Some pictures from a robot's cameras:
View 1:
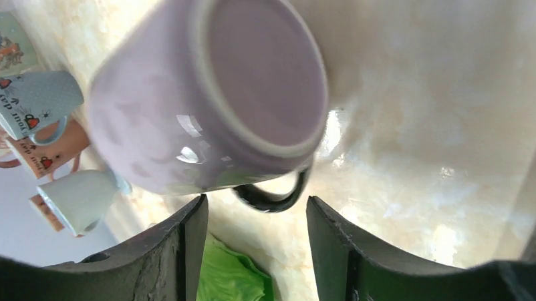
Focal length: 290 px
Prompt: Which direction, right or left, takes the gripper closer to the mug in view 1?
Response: left

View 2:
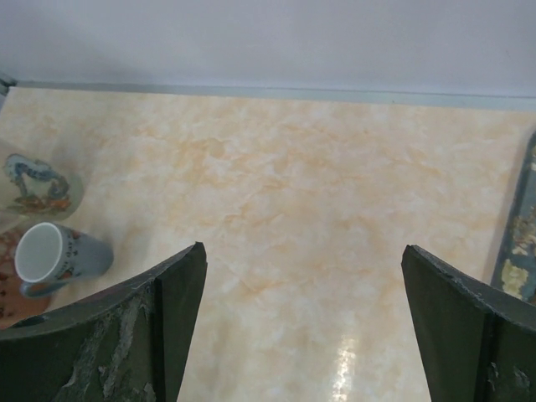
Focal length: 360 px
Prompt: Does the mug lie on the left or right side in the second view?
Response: left

